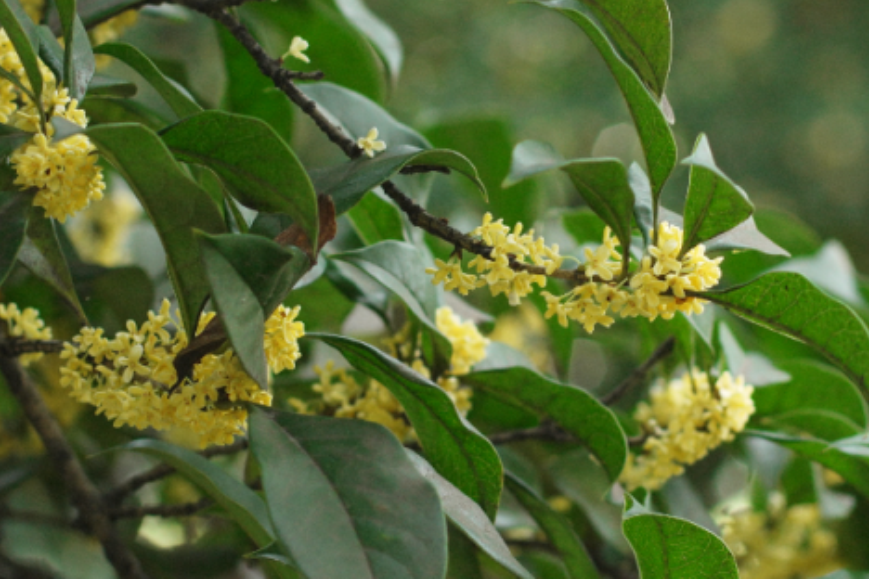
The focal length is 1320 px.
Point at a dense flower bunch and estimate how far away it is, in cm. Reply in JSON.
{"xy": [153, 375], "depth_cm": 33.9}
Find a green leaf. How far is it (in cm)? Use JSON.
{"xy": [166, 206], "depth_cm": 32.0}
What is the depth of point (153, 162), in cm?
31.0
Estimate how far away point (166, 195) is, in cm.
31.8
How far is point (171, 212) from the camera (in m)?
0.32
